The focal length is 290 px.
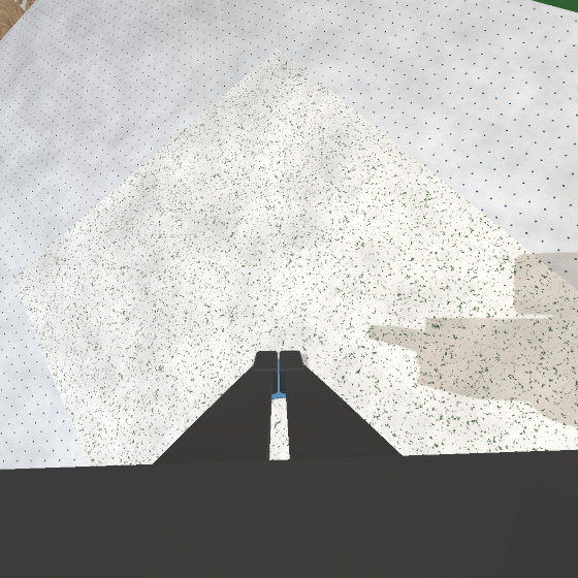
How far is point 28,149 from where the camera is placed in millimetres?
416

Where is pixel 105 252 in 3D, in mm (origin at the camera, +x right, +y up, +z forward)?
(-216, 43, 340)

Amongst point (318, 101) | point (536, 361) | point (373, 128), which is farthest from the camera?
point (318, 101)

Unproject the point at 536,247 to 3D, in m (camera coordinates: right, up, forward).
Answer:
(0.204, 0.035, 0.239)

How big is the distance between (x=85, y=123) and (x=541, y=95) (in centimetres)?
53.5

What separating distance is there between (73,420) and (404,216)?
1.279ft

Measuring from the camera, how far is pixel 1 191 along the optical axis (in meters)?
0.409

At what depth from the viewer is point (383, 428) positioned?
0.767 feet

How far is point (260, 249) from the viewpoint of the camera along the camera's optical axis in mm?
295

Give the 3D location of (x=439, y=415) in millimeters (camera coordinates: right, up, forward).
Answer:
(118, -99, 227)

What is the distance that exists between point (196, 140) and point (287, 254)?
0.190 metres

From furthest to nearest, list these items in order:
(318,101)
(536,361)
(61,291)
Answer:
1. (61,291)
2. (318,101)
3. (536,361)

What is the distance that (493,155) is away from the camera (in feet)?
0.864

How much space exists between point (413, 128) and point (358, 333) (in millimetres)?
211

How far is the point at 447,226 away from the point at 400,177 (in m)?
0.065

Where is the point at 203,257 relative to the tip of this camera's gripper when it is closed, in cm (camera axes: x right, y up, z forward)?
(-8.6, 7.0, 16.4)

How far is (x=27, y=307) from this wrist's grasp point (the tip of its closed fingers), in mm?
373

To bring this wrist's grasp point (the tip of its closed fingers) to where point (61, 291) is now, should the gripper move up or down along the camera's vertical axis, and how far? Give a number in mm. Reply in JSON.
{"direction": "up", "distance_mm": 33}

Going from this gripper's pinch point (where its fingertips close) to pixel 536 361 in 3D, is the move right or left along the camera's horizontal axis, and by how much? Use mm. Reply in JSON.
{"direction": "right", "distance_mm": 194}

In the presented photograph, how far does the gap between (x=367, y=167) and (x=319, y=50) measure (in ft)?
0.557

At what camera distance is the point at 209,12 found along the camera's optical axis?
15.51 inches

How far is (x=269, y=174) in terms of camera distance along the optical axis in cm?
31.3

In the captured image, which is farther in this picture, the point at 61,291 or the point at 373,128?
the point at 61,291

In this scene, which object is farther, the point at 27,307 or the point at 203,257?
the point at 27,307

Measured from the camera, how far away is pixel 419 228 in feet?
0.864

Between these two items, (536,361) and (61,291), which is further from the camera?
(61,291)

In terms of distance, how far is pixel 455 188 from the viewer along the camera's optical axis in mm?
264
